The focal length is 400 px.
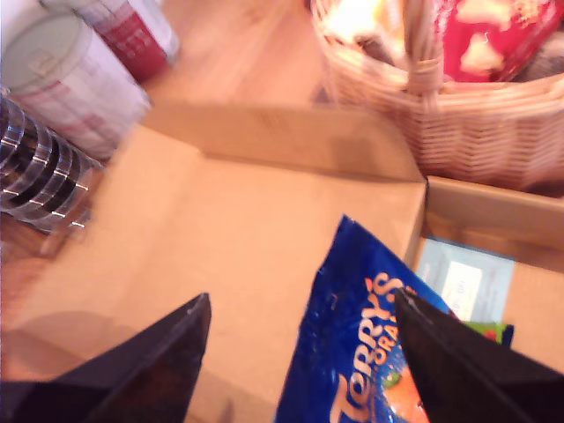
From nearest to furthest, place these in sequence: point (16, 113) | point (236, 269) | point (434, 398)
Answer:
1. point (434, 398)
2. point (236, 269)
3. point (16, 113)

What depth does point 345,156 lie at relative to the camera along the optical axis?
10.83 inches

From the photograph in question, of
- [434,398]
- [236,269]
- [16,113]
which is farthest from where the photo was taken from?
[16,113]

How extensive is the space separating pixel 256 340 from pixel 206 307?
0.439ft

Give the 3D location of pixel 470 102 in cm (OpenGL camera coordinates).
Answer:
(10.1, 6.3, -22.2)

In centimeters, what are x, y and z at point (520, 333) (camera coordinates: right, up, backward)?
(15.8, -8.0, -27.2)

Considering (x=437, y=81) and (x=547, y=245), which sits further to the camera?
(x=547, y=245)

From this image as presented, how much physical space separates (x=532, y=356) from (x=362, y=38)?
0.236 meters

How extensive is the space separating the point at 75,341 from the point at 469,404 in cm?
27.1

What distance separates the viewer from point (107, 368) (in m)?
0.085

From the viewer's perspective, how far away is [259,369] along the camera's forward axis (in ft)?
0.799

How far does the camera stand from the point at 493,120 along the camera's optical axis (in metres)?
0.224

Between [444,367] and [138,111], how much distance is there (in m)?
0.414

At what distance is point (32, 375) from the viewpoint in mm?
268

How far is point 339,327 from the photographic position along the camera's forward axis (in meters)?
0.216

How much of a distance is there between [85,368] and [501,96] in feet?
0.744

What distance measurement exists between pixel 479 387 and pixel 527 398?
0.014 meters

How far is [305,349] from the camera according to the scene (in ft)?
0.677

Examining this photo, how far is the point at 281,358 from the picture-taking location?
0.246 m

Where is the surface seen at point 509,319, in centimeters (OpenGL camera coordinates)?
(15.3, -7.1, -27.7)

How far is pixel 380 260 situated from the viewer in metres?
0.229

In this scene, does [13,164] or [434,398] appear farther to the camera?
[13,164]

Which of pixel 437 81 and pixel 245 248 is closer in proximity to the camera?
pixel 437 81
